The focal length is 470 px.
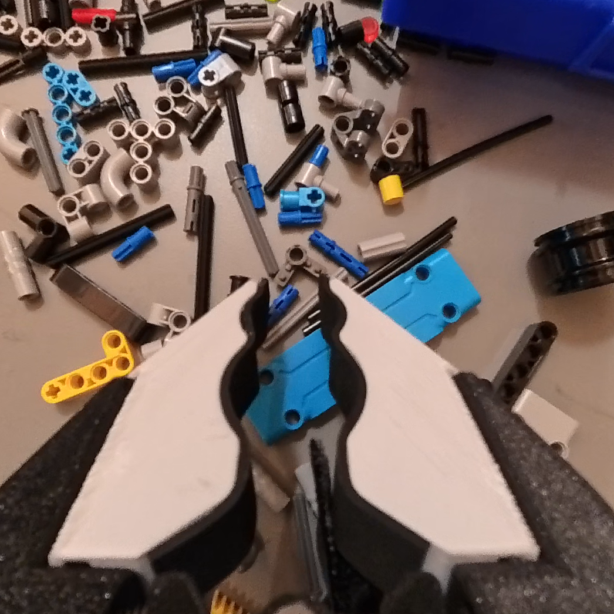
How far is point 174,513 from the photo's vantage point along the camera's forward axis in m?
0.067

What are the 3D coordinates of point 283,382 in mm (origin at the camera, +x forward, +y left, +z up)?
(157, 8, -26)

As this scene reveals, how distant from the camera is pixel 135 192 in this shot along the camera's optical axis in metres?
0.173

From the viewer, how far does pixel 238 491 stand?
0.229 feet

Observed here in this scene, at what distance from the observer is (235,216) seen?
17.3 centimetres

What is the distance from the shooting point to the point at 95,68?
6.92 inches

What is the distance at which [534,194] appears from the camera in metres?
0.178

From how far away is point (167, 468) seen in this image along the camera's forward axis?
0.074 metres

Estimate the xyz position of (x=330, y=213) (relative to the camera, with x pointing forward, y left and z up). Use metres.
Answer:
(0.174, -0.008, 0.033)

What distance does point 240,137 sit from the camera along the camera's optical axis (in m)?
0.173

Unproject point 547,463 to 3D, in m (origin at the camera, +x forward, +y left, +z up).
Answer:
(0.075, -0.038, -0.025)

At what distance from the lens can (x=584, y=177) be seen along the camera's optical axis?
7.05 inches
